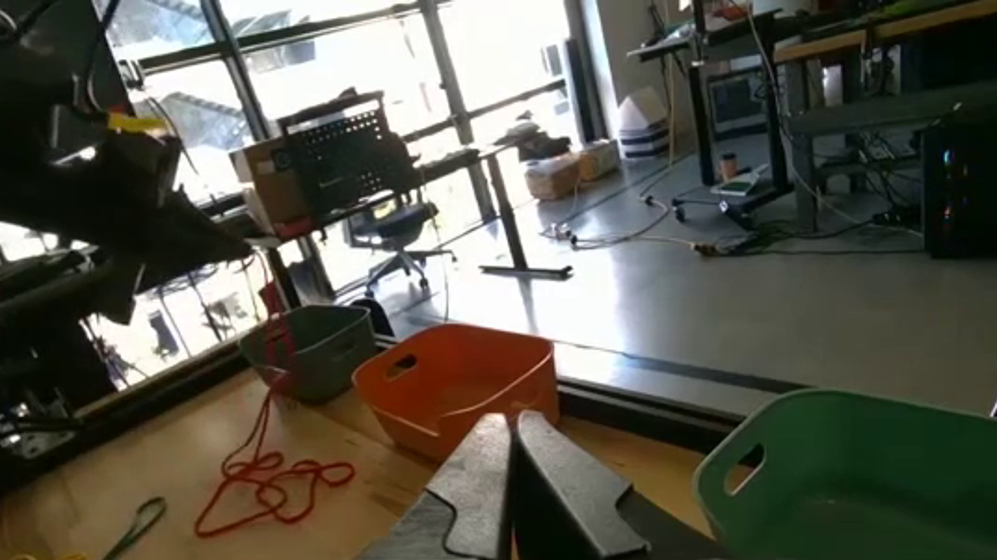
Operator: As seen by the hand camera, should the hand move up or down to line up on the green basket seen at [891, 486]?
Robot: Down.
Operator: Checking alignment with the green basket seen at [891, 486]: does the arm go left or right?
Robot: Right.
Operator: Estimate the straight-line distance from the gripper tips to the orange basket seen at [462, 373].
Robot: Around 16.0 in.
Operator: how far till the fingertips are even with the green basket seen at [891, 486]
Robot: Around 5.3 in.
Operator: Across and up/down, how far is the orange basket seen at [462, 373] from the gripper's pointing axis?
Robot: 0.4 in to the left, then 6.1 in down.
